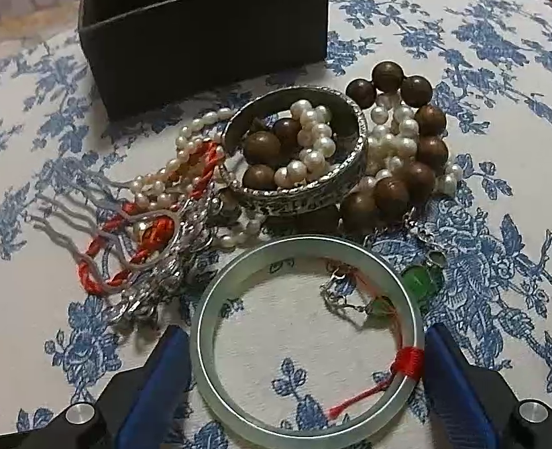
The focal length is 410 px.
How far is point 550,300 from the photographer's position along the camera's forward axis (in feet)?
0.407

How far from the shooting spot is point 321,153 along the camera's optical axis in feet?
0.469

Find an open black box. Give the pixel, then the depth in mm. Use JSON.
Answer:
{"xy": [203, 42], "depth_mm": 187}

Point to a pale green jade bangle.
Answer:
[309,440]

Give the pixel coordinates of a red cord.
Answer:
(147,247)

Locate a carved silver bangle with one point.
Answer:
(302, 191)

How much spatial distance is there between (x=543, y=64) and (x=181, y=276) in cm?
26.8

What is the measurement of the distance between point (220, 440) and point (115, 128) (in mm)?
161

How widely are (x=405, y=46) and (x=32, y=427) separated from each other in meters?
0.276

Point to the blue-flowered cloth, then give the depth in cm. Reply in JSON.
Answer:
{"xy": [541, 108], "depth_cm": 19.3}

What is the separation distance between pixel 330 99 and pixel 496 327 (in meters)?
0.107

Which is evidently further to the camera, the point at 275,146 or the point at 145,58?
the point at 145,58

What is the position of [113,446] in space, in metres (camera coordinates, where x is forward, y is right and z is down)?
(0.068, -0.033, 0.043)

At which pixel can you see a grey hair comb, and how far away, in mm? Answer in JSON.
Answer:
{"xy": [70, 207], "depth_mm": 168}

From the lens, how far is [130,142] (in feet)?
0.627

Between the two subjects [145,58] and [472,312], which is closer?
[472,312]

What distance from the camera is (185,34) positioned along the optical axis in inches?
7.08

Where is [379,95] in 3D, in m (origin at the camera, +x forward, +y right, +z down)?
(0.165, 0.044, -0.055)

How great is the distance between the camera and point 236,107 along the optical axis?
0.659ft

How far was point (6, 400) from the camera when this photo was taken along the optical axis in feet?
0.376

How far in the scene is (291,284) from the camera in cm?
13.9

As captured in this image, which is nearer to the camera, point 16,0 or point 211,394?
point 211,394

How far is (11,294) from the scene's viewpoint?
5.59 inches
